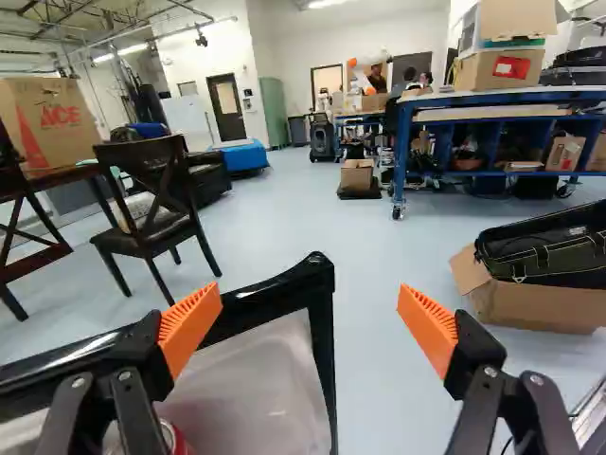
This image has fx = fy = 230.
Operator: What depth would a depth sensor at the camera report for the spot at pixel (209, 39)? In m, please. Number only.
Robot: 5.10
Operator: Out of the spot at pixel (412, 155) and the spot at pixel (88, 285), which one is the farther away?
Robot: spot at pixel (412, 155)
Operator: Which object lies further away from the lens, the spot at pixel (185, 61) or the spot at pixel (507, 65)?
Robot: spot at pixel (185, 61)
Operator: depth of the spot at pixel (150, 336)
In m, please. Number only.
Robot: 0.11
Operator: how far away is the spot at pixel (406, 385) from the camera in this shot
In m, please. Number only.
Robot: 0.84
